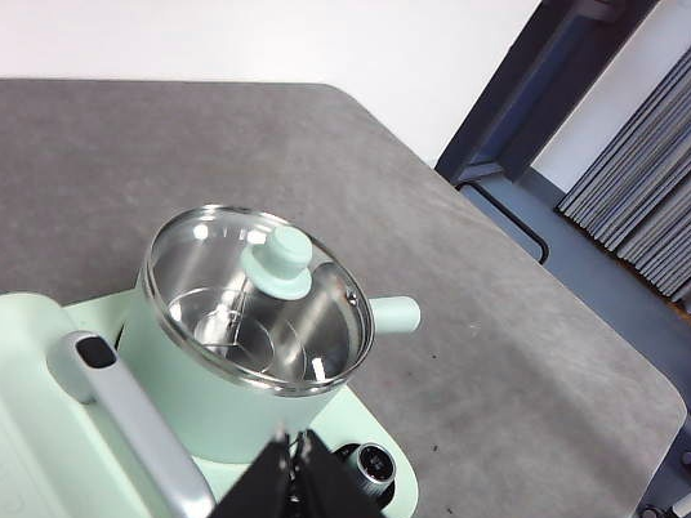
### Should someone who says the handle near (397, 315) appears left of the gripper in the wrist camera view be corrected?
yes

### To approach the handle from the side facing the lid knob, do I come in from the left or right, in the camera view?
left

